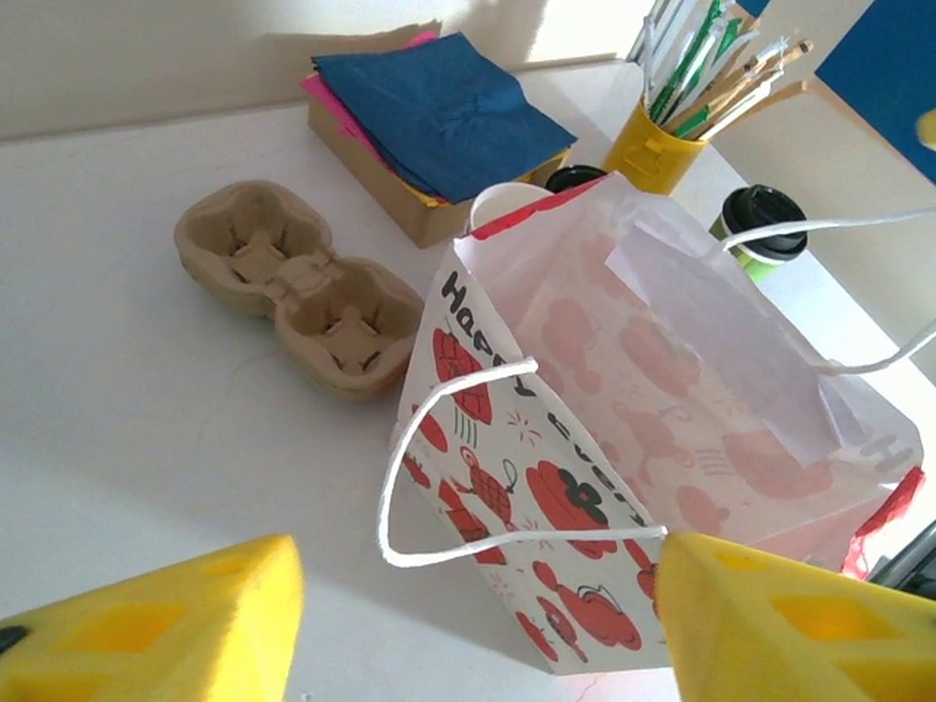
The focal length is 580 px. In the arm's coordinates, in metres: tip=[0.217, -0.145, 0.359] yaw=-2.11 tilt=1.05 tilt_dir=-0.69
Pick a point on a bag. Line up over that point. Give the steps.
Bag: at (704, 442)
Going straight down, the gripper lands at: (343, 686)
Offset right in the picture ≈ 0.194 m
Offset up in the picture ≈ 0.124 m
Picture right, in the arm's axes = (cos(yaw), sin(yaw)) = (cos(-2.11), sin(-2.11)) = (-0.513, -0.858)
Picture up, in the arm's axes = (-sin(yaw), cos(yaw)) = (0.858, -0.513)
Move = offset right × picture right + offset up × picture up = 0.194 × (-0.513, -0.858) + 0.124 × (0.858, -0.513) = (0.007, -0.230) m
New position = tip + move = (0.217, -0.145) + (0.007, -0.230) = (0.224, -0.375) m
Length of the move = √(0.007² + (-0.230)²) = 0.230 m
Lined up before moving (within 0.02 m)? 0.230 ≥ 0.02, so no
